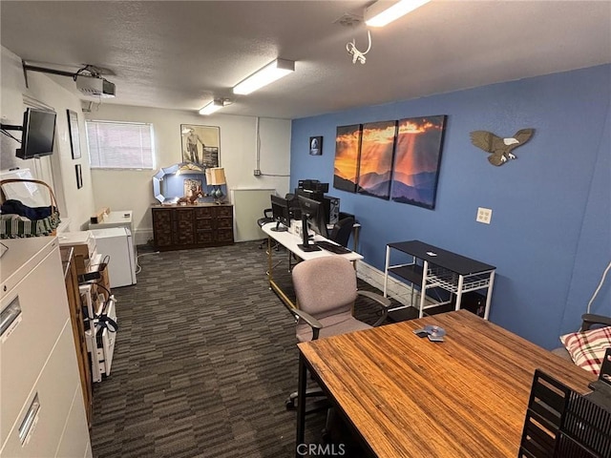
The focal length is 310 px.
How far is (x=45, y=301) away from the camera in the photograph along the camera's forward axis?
3.76 ft

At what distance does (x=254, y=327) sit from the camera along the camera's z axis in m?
3.14

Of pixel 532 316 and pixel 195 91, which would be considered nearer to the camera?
pixel 532 316

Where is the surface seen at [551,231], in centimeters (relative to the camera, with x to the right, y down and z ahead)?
(191, 2, 238)

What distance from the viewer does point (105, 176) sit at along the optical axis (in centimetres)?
520

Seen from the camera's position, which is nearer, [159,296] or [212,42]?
[212,42]

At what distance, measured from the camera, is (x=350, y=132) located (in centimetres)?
454

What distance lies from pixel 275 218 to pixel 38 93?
2.72 m

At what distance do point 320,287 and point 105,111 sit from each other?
4.92m

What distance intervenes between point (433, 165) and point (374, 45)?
1783 millimetres

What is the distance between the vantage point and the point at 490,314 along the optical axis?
9.42ft

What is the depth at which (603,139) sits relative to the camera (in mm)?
2078

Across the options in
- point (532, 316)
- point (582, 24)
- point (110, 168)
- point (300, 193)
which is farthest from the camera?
point (110, 168)

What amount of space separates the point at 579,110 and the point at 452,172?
42.8 inches

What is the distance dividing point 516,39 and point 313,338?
207 cm

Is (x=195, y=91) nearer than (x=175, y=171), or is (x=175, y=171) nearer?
(x=195, y=91)

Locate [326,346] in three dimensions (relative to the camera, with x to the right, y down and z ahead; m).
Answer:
(0.10, 0.60, 1.56)

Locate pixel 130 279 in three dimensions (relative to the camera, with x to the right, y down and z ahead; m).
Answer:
(-2.28, 0.65, 3.99)

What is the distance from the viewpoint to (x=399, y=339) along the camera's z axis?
1.66 meters

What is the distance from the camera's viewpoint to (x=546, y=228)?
2.41 meters

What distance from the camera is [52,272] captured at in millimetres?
1259

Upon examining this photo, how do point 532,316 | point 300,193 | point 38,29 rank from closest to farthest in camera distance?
point 38,29
point 532,316
point 300,193

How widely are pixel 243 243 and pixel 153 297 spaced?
2393 mm
